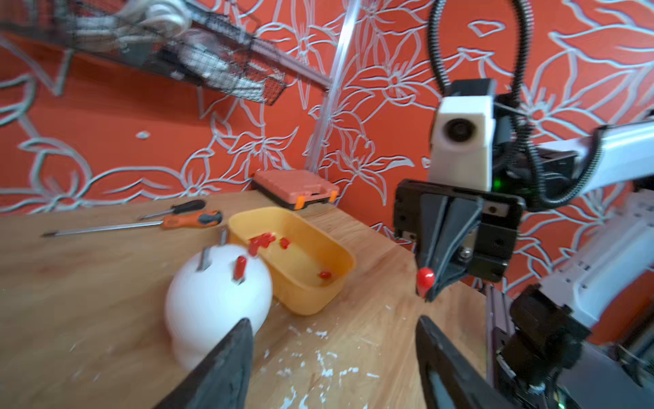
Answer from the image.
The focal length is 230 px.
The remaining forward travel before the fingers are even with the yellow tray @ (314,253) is 34.3 centimeters.
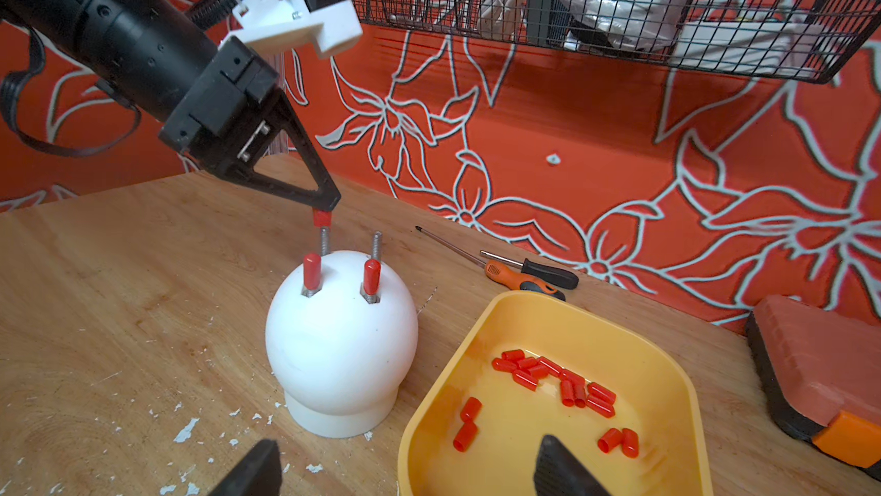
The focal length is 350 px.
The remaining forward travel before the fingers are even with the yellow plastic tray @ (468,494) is 8.9 centimeters.
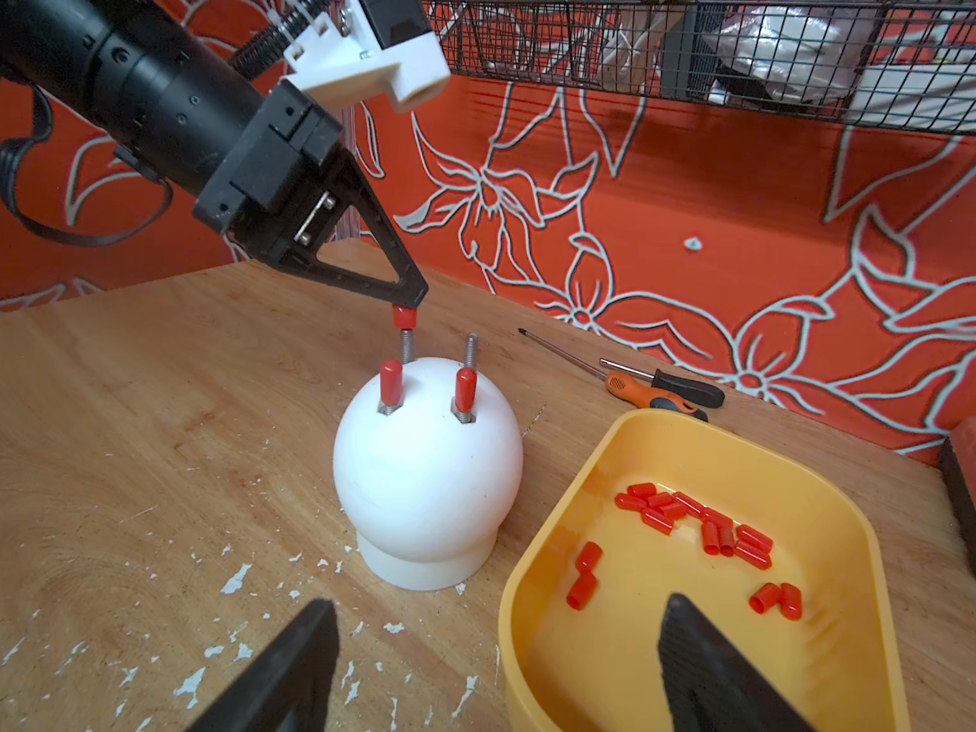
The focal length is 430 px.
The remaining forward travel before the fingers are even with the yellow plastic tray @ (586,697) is 7.2 centimeters.
